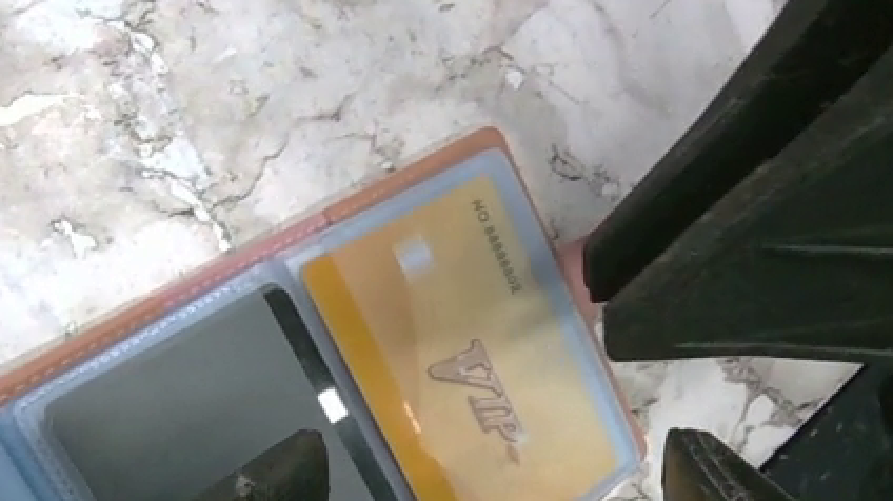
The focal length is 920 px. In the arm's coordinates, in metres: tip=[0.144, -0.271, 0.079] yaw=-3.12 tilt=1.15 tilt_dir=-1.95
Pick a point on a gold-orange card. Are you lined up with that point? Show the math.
Gold-orange card: at (481, 371)
Spot straight below the gripper: (291, 449)
Offset right in the picture ≈ 0.044 m
Offset up in the picture ≈ 0.019 m
Picture right, in the arm's axes = (cos(yaw), sin(yaw)) = (cos(-3.12), sin(-3.12)) = (-1.000, -0.022)
Picture up, in the arm's axes = (-sin(yaw), cos(yaw)) = (0.022, -1.000)
Move = offset right · picture right + offset up · picture up = 0.044 · (-1.000, -0.022) + 0.019 · (0.022, -1.000) = (-0.044, -0.020) m
Goal = tip + move = (0.144, -0.271) + (-0.044, -0.020) = (0.100, -0.291) m
Distance to move = √((-0.044)² + (-0.020)²) = 0.048 m
Lined up (within 0.02 m)? 0.048 ≥ 0.02, so no
